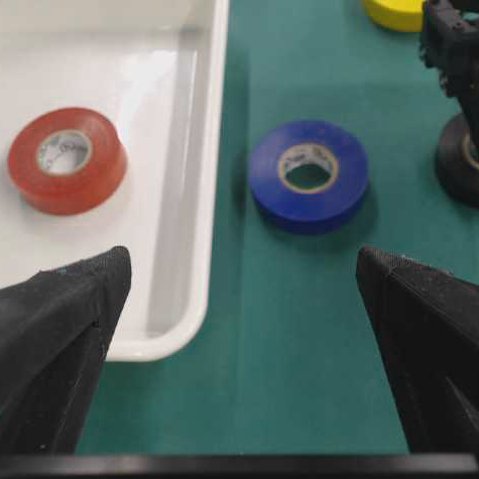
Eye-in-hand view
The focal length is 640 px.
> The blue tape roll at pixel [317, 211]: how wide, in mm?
I'd estimate 72 millimeters.
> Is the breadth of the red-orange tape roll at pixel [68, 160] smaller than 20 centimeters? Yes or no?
Yes.
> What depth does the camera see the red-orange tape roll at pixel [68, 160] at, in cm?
Maybe 43.1 centimeters.
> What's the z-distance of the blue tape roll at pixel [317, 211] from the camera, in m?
It's 0.383 meters away.
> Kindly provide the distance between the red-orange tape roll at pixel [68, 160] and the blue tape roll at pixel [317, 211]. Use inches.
It's about 6.8 inches.
